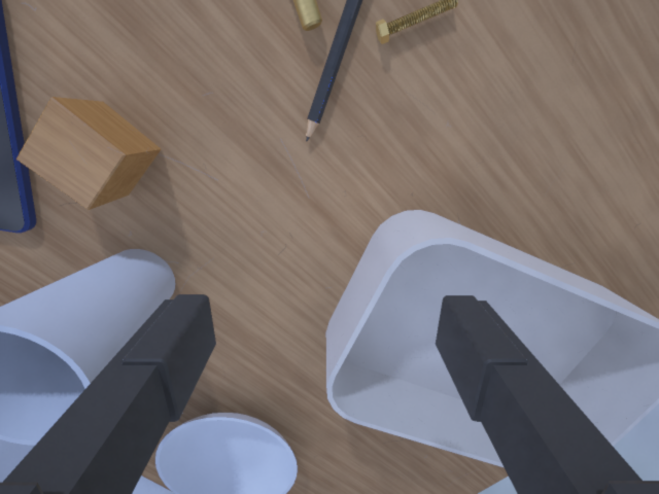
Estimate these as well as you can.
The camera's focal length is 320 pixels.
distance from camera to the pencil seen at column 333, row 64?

From the viewpoint of this photo, the pencil seen at column 333, row 64 is 16.9 centimetres away.

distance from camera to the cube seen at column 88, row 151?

From the viewpoint of this photo, the cube seen at column 88, row 151 is 15.4 centimetres away.

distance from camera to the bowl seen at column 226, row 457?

From the viewpoint of this photo, the bowl seen at column 226, row 457 is 28.5 centimetres away.

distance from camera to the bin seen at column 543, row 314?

From the viewpoint of this photo, the bin seen at column 543, row 314 is 23.5 centimetres away.

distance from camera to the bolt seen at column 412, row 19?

From the viewpoint of this photo, the bolt seen at column 412, row 19 is 16.3 centimetres away.

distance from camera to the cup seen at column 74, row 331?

From the viewpoint of this photo, the cup seen at column 74, row 331 is 13.3 centimetres away.

